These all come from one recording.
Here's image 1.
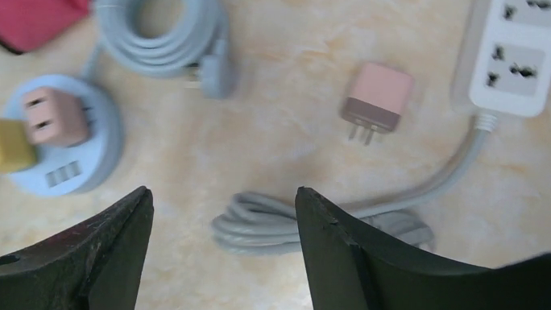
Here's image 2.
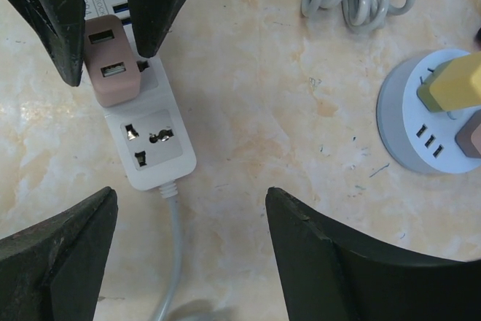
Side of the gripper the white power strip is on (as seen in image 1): right
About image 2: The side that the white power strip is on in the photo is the left.
